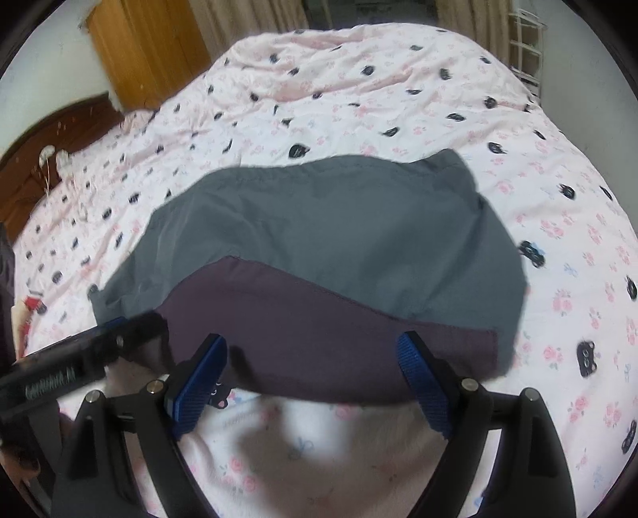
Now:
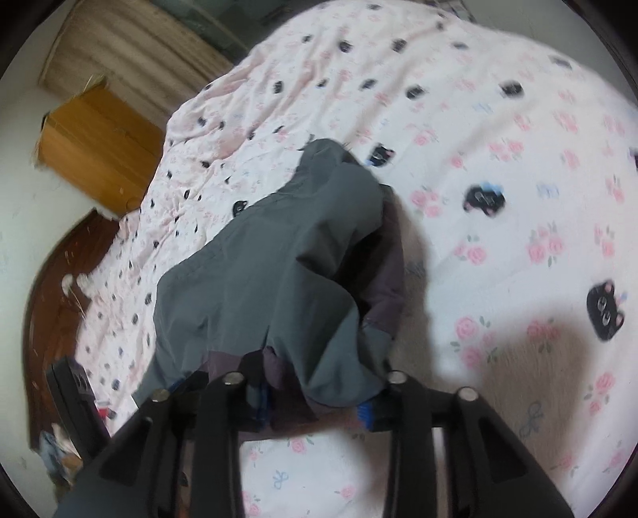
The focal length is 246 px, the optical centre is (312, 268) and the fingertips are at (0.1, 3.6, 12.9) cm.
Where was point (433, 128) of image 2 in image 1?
[512, 185]
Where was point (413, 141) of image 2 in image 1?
[495, 186]
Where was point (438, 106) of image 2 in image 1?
[517, 171]
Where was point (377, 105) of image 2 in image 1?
[465, 140]
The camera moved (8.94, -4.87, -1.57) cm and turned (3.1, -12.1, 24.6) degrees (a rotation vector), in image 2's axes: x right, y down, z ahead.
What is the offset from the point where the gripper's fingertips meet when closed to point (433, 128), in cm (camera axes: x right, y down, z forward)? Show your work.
Match in image 1: (512, 185)
Lens distortion: too large to triangulate
Depth: about 16.4 cm
Right of the camera: about 10.2 cm
Down from the camera: about -11.8 cm
From the fingertips = (right, down, depth) - fingertips = (10.2, -11.8, 16.4) - (0.1, 3.6, 12.9) = (10.1, -15.4, 3.5) cm
Would the fingertips close on that exact spot? no
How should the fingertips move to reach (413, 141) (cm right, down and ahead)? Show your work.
Match in image 1: (495, 186)
Lens distortion: too large to triangulate
Depth: about 17.9 cm
Right of the camera: about 8.8 cm
Down from the camera: about -10.9 cm
From the fingertips = (right, down, depth) - fingertips = (8.8, -10.9, 17.9) - (0.1, 3.6, 12.9) = (8.7, -14.5, 5.0) cm
Would the fingertips close on that exact spot? no
